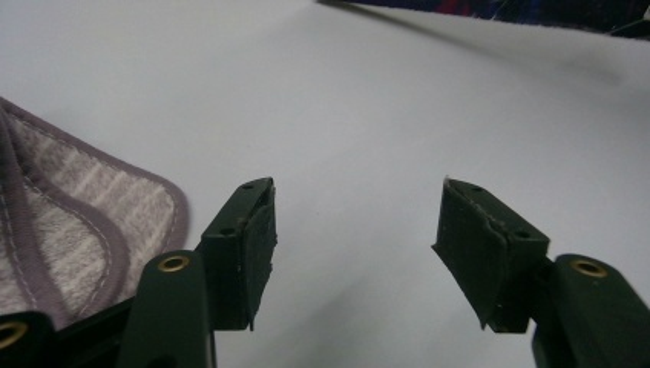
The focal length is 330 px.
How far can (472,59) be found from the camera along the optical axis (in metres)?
0.250

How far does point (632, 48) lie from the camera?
26.9 centimetres

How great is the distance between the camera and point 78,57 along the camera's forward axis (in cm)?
23.0

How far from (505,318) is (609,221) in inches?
5.49

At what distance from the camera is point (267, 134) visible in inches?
7.56

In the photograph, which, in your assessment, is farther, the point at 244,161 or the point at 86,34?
the point at 86,34

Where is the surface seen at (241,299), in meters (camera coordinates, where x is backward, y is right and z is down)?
(-0.064, -0.016, 0.022)

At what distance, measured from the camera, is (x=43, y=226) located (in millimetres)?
136

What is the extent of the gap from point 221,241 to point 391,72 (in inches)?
8.08

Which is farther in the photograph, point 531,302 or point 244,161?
point 244,161

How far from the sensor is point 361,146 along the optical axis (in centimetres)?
18.9

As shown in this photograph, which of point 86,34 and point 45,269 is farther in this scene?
point 86,34

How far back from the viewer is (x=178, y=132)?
18.9 cm

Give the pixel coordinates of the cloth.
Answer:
[69, 223]

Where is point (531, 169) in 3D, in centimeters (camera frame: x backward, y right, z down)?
(-18.3, 11.4, -0.8)

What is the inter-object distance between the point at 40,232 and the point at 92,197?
0.025 m

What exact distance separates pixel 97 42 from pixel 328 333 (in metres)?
0.262

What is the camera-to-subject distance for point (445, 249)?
0.090 metres
